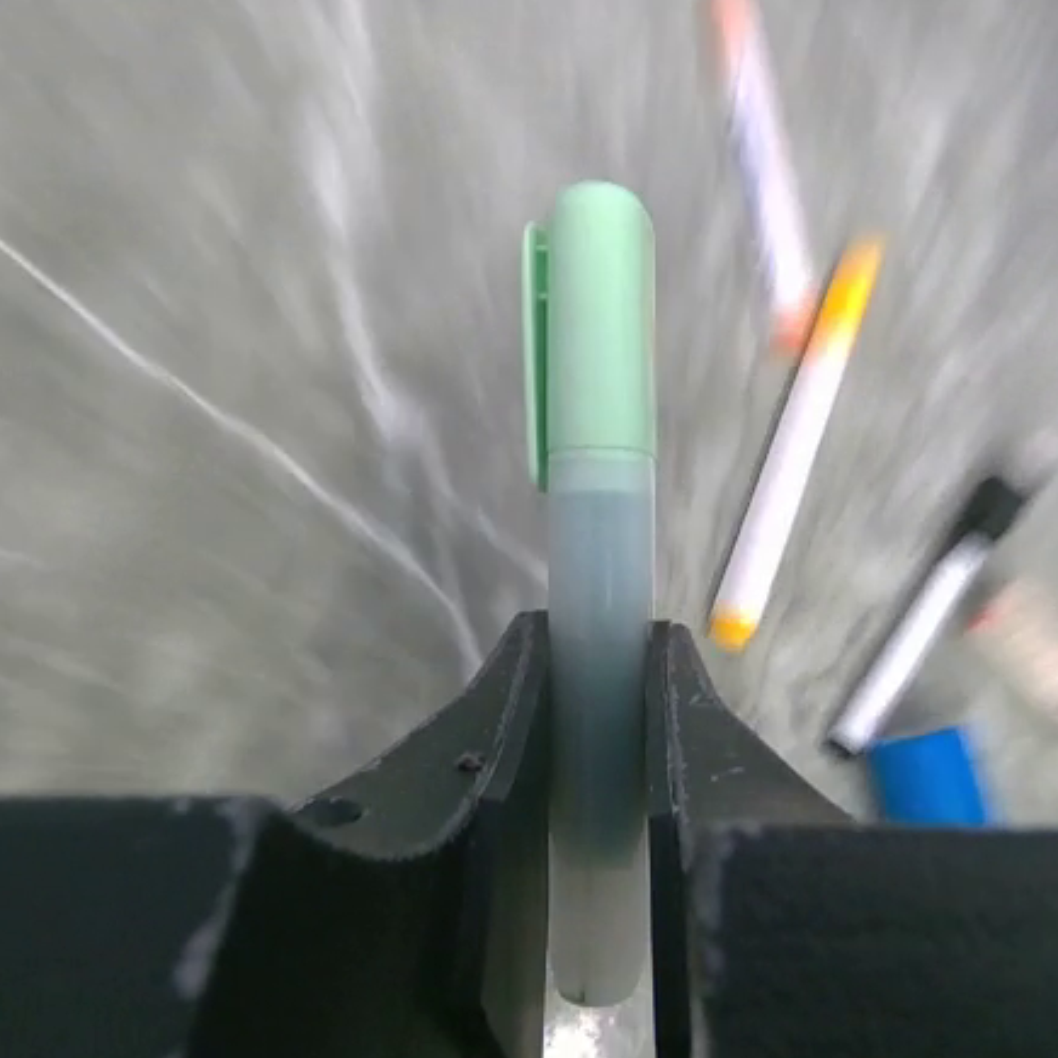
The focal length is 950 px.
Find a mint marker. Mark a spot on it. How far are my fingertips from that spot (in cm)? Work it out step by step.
Where the fingertips would meet: at (611, 641), depth ≈ 14.9 cm
Mint marker: at (590, 256), depth ≈ 13.0 cm
Ahead = object depth − fingertip depth = 13.0 − 14.9 = -1.9 cm
Right of the fingertips ≈ -0.2 cm
Down from the fingertips ≈ -5.5 cm
Distance = √(ahead² + right² + down²) = √((-1.9)² + (-0.2)² + (-5.5)²) = 5.8 cm
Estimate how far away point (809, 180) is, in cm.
29.5
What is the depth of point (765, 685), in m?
0.256
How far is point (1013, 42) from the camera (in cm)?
33.8
